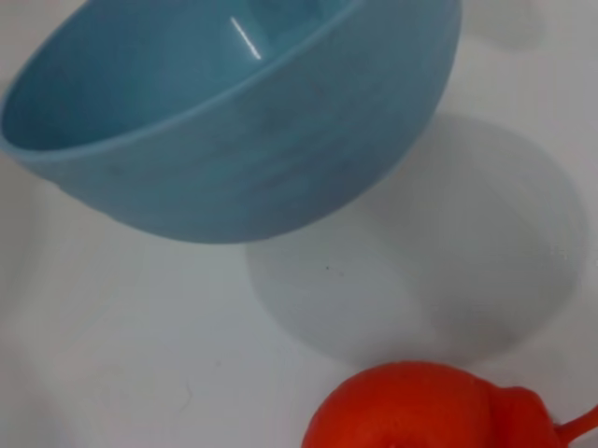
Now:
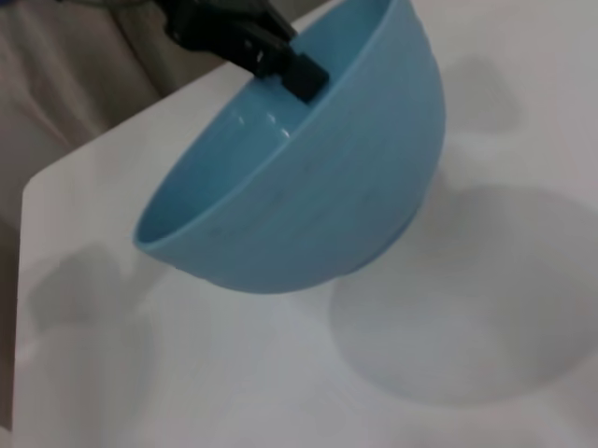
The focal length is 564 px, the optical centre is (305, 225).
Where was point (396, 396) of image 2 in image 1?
[323, 331]
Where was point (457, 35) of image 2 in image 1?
out of view
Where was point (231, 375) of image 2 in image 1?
[130, 280]
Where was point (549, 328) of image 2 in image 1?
[503, 280]
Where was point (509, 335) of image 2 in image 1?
[458, 282]
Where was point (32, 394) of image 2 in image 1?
out of view
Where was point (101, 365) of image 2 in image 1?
out of view
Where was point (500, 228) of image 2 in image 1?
[464, 159]
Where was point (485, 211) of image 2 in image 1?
[450, 137]
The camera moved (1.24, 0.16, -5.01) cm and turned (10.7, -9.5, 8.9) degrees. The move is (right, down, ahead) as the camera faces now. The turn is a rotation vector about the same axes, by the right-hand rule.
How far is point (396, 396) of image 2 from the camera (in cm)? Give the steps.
Match in image 1: (323, 331)
Lens distortion: small
With the camera's turn undone = (323, 331) rotated by (-10.7, 9.5, -8.9) degrees = (448, 437)
Shift in x = 448 - 396 = 52 px
Pixels from centre = 448 - 305 = 143 px
Depth = (focal length · move right - pixels from centre · move ahead) / shift = (564 · 1.24 - 143 · (-5.01)) / 52 = (699.36 - (-716.43)) / 52 = 1415.79 / 52 = 27.2 cm
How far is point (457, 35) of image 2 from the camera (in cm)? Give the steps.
Match in image 1: out of view, so can't triangulate
Depth ≈ 46.4 cm
